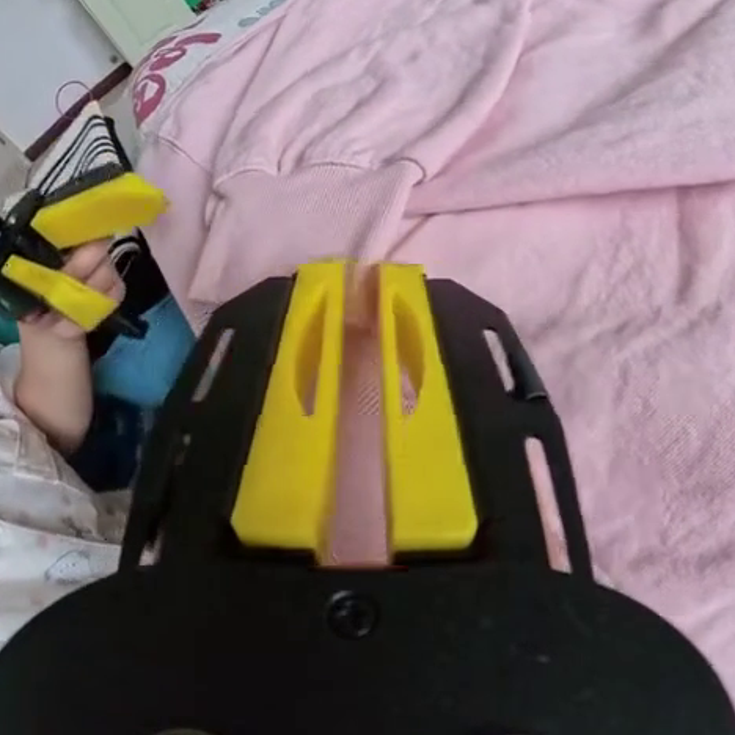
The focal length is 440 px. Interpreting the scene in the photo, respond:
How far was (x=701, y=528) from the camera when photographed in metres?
0.188

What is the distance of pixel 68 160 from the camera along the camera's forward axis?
0.943 meters

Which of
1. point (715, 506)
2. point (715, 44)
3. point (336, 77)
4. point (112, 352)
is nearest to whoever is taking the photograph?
point (715, 506)

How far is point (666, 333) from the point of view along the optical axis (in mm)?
221

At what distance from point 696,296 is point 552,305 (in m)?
0.090

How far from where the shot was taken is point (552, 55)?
1.099 ft

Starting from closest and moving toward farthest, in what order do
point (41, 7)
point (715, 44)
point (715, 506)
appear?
point (715, 506) < point (715, 44) < point (41, 7)

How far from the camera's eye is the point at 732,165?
0.230m

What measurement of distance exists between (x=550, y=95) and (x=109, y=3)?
145.73 inches

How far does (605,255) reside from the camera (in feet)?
0.840

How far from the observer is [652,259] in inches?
9.51

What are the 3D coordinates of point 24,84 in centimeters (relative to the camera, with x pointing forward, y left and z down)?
(286.5, 334.2, -254.6)

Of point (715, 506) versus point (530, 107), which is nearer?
point (715, 506)

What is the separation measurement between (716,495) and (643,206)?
0.620ft

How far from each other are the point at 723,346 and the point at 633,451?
0.256 feet

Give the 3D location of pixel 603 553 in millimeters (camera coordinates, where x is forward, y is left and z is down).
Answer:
(205, -120, 100)

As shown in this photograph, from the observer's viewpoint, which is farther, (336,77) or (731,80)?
(336,77)

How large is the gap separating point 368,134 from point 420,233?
0.472ft

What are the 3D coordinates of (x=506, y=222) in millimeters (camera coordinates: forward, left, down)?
(292, -99, -99)

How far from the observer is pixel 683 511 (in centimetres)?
19.4

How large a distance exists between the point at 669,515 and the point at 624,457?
0.040m

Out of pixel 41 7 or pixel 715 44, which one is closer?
pixel 715 44

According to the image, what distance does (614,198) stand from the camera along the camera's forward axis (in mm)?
267
